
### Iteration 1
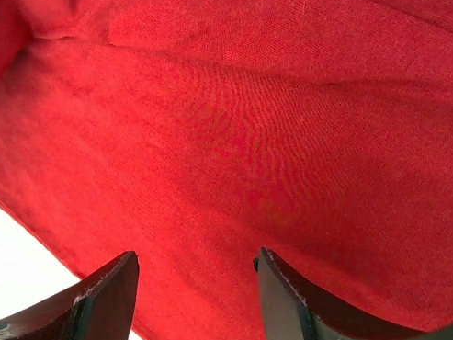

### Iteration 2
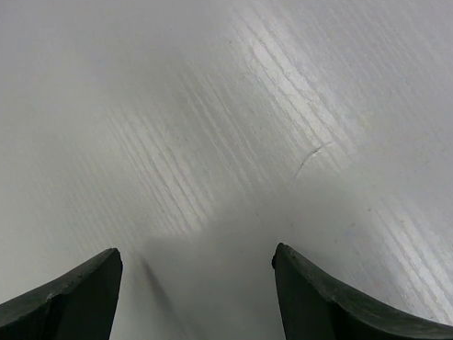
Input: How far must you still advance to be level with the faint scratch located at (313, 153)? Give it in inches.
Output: 1.0 inches.
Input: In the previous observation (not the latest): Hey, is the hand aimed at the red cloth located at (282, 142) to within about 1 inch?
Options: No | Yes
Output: No
